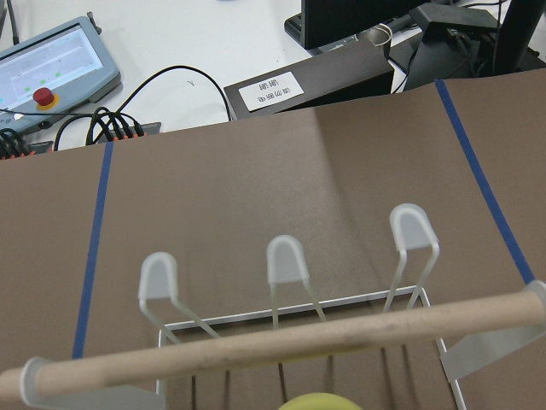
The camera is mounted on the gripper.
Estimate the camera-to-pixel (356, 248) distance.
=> Maybe 37.2 centimeters.
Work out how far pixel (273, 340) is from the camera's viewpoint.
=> Looks like 16.6 centimeters.
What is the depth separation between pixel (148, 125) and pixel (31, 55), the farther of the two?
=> Pixel (31, 55) sits 11.1 centimeters further back.
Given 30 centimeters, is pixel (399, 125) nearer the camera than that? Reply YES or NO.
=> NO
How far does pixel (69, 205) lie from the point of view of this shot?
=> 43.6 centimeters or so.
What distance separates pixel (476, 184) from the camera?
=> 39.3 centimeters from the camera.
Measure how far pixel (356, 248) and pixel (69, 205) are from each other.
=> Somewhere around 31.3 centimeters.
